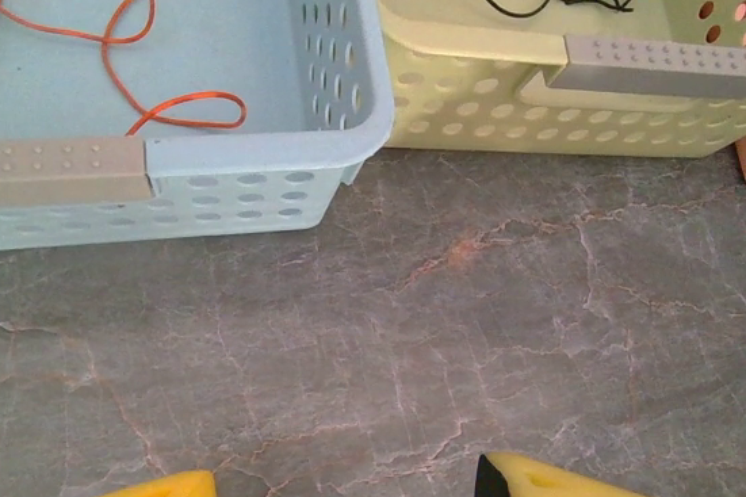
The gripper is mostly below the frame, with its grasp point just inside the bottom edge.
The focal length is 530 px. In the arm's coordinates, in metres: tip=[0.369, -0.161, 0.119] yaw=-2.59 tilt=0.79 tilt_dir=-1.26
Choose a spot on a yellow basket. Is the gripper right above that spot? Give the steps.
Yellow basket: pixel (473, 68)
Spot straight below the gripper: (280, 470)
Gap right in the picture ≈ 0.054 m
Gap up in the picture ≈ 0.128 m
Picture right, in the arm's axes = (cos(yaw), sin(yaw)) = (cos(-2.59), sin(-2.59)) = (-0.852, -0.524)
Picture up, in the arm's axes = (-sin(yaw), cos(yaw)) = (0.524, -0.852)
Move = gap right · picture right + gap up · picture up = 0.054 · (-0.852, -0.524) + 0.128 · (0.524, -0.852) = (0.021, -0.137) m
Target = tip + move = (0.369, -0.161) + (0.021, -0.137) = (0.390, -0.298) m
Distance to move = √(0.021² + (-0.137)²) = 0.139 m
Lined up (within 0.02 m)? 0.139 ≥ 0.02, so no
